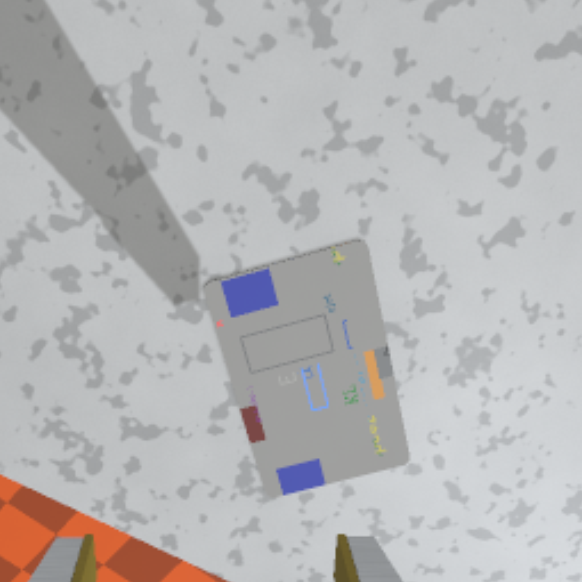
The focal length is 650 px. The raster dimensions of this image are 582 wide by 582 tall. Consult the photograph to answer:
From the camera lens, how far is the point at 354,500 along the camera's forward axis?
0.242 m

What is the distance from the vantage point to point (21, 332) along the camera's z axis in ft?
0.678

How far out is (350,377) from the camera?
0.225 meters

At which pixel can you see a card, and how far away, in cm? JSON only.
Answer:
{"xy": [311, 368], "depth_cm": 22.2}

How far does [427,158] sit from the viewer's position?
20.7 centimetres

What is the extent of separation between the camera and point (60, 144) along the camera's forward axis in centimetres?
19.2

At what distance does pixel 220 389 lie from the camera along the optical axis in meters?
0.221

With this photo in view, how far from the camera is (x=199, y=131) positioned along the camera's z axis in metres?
0.196
